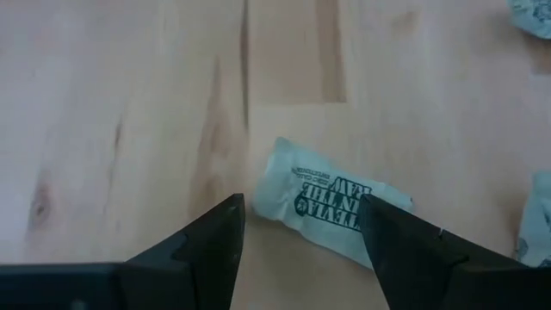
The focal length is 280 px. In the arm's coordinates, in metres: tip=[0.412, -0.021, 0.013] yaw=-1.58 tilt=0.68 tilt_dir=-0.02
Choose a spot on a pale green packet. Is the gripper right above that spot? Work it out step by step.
Pale green packet: pixel (306, 196)
Where the gripper would land: (303, 206)
Error right in the picture ≈ 0.001 m
Error up in the picture ≈ 0.003 m
Picture right, in the arm's axes = (cos(yaw), sin(yaw)) = (cos(-1.58), sin(-1.58)) = (-0.009, -1.000)
Picture up, in the arm's axes = (-sin(yaw), cos(yaw)) = (1.000, -0.009)
Move = error right * picture right + error up * picture up = 0.001 * (-0.009, -1.000) + 0.003 * (1.000, -0.009) = (0.003, -0.001) m
Target = tip + move = (0.412, -0.021) + (0.003, -0.001) = (0.415, -0.022) m
Length of the move = sqrt(0.003^2 + (-0.001)^2) = 0.003 m
Lined up (within 0.02 m)? 0.003 < 0.02, so yes
